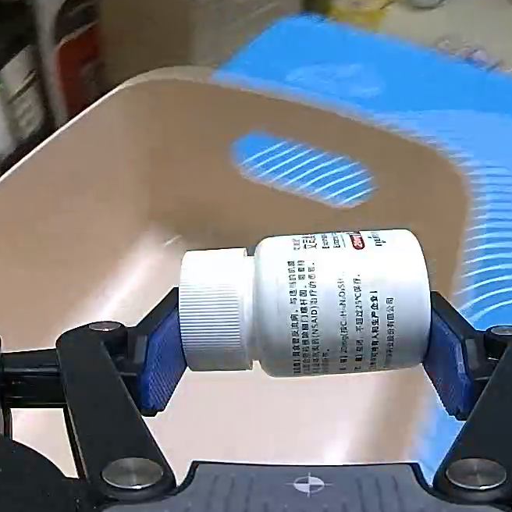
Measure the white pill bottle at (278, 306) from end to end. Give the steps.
Physical span ≈ 5.3 cm
Edges: (179, 313), (429, 296)
Apparent span = sqrt((429 - 179)^2 + (313 - 296)^2) = 251 px
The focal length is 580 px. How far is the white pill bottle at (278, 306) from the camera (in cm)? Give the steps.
Depth = focal length * physical span / apparent span = 580 * 5.3 / 251 = 12.2 cm
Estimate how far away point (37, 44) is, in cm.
97.4
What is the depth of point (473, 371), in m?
0.10
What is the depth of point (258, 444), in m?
0.27
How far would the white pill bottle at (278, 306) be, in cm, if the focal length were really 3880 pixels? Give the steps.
Depth = focal length * physical span / apparent span = 3880 * 5.3 / 251 = 81.9 cm
